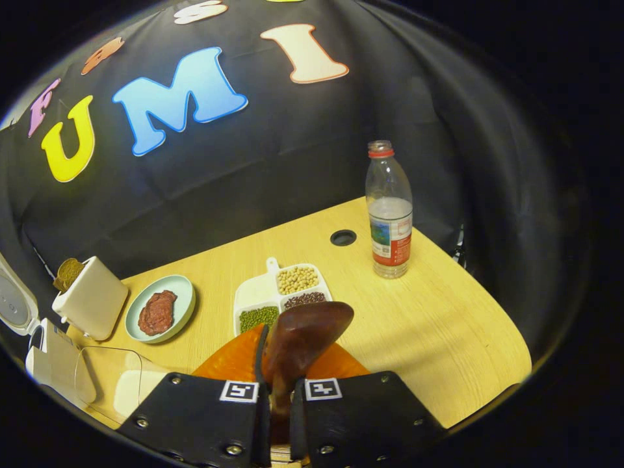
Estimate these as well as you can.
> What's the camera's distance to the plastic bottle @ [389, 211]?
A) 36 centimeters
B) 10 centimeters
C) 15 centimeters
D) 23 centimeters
D
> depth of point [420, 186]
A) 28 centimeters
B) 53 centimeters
B
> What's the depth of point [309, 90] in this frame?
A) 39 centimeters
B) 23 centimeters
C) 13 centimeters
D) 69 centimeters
A
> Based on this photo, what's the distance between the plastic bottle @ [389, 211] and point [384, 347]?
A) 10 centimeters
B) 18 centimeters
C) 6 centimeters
B
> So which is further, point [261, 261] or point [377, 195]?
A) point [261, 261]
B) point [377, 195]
A
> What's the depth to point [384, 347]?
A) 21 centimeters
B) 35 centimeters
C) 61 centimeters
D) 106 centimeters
A
